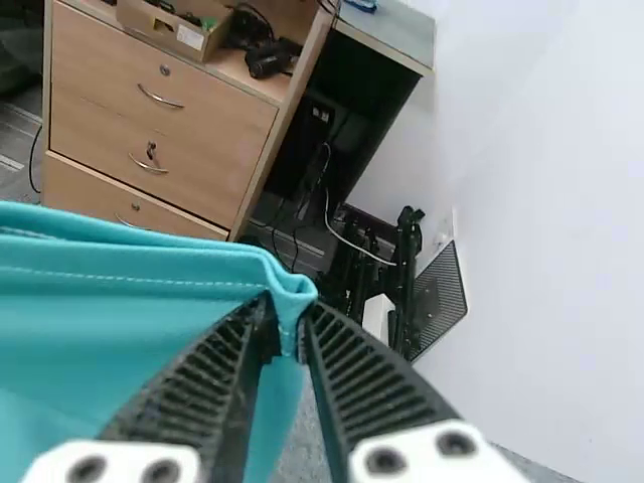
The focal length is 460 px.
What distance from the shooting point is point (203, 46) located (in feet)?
2.861

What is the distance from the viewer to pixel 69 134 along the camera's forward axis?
3.398 ft

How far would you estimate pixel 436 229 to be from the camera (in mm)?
1390

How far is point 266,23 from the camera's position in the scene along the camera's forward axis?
3.272 feet

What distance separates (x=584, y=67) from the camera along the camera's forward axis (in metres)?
0.997

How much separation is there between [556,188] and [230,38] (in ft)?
2.466

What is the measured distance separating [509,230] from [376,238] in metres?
0.544

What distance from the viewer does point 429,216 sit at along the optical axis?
147.9 centimetres

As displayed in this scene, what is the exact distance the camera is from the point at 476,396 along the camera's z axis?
91.3 centimetres

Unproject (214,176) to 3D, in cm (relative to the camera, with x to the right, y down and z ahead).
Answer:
(-23.3, -13.7, 105.1)

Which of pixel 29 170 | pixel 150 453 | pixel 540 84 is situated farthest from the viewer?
pixel 29 170

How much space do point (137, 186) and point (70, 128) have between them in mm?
186

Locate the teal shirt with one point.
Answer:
[122,333]

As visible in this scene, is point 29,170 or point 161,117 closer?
point 161,117

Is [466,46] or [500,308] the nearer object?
[500,308]

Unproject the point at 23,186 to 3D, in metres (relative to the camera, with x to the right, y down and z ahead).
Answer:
(-0.830, -0.140, 1.301)

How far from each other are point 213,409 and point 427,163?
4.521 feet

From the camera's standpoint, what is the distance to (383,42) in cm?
95.9
